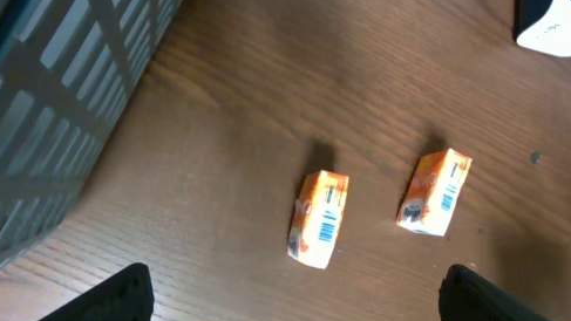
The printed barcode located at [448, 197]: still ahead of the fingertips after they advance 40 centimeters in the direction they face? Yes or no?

no

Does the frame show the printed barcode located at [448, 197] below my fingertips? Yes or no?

no

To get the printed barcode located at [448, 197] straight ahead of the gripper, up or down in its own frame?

down

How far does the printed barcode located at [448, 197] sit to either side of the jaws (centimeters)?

right: 13.5

